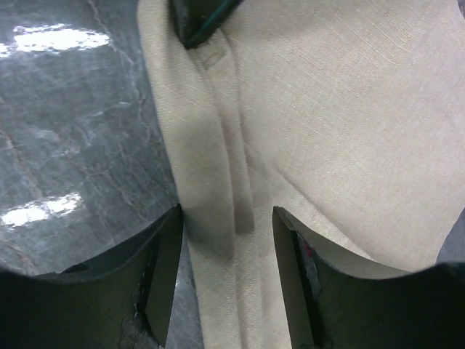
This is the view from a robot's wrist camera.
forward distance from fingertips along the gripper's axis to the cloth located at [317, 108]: 6.6 cm
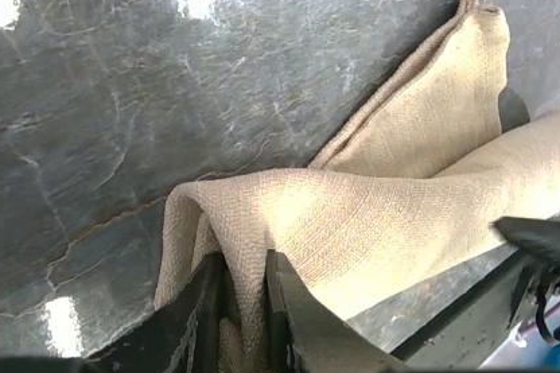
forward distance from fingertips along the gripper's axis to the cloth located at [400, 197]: 2.8 cm
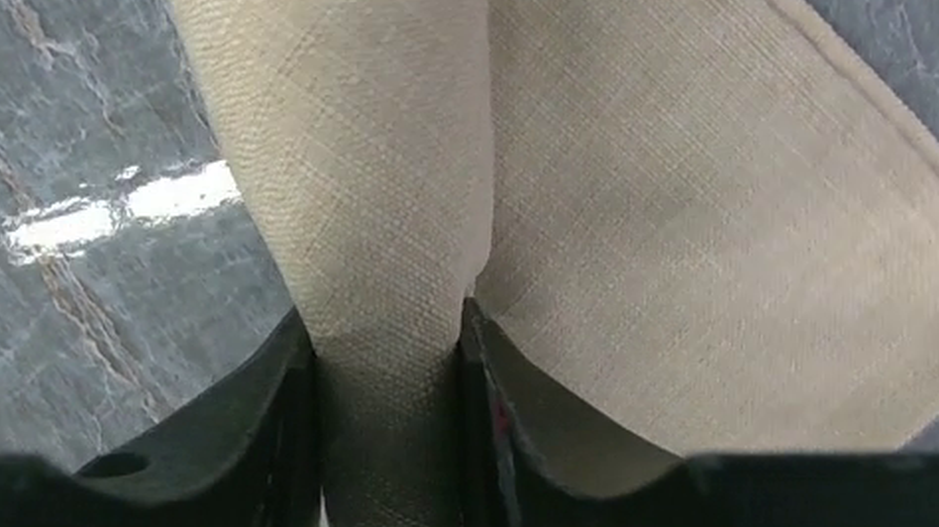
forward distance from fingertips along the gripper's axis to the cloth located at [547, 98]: 2.7 cm
